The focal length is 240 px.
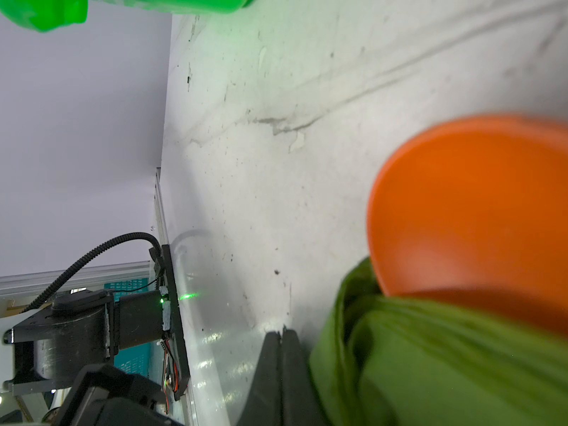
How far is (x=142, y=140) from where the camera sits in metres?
0.49

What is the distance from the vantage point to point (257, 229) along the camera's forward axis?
0.12 meters

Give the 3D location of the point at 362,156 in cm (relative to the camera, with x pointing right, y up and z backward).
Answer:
(2.3, 1.5, -6.8)

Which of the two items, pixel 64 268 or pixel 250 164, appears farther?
pixel 64 268

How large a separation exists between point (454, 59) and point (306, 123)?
4.8 cm

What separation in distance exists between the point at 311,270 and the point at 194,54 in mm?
249

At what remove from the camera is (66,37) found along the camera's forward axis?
13.77 inches

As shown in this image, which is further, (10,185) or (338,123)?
(10,185)

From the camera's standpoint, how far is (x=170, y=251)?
0.37m

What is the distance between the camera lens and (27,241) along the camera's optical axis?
0.50m

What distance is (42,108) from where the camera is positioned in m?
0.39

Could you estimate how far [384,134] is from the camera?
0.06 metres

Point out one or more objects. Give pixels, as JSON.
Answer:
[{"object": "bowl", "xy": [495, 213]}, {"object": "bunched green paper", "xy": [458, 368]}]

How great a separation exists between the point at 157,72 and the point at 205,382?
18.25 inches

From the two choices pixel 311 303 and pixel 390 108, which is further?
pixel 311 303

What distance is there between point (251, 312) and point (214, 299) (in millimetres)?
66

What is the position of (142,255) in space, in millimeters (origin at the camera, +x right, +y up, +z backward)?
(-395, -109, -665)

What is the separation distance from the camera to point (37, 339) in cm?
23.6
